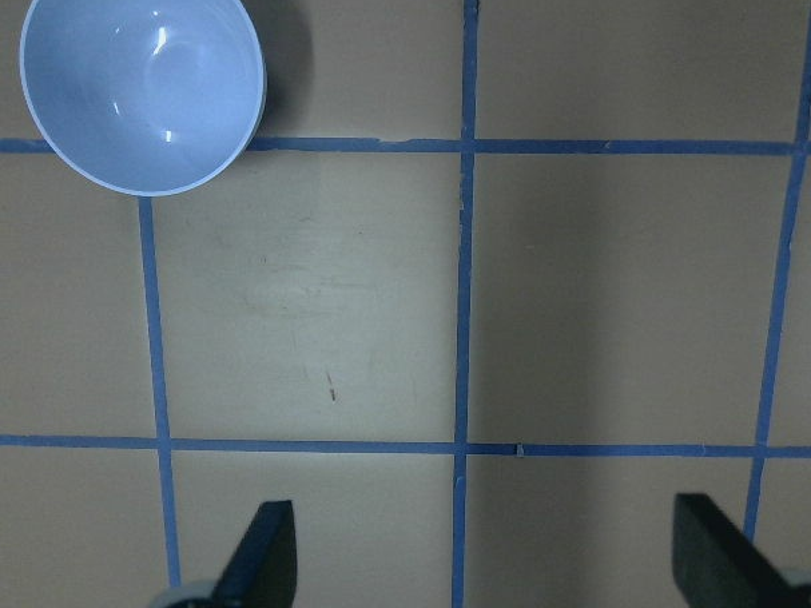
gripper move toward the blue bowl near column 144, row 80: Left 21.3 cm, up 17.1 cm, forward 28.8 cm
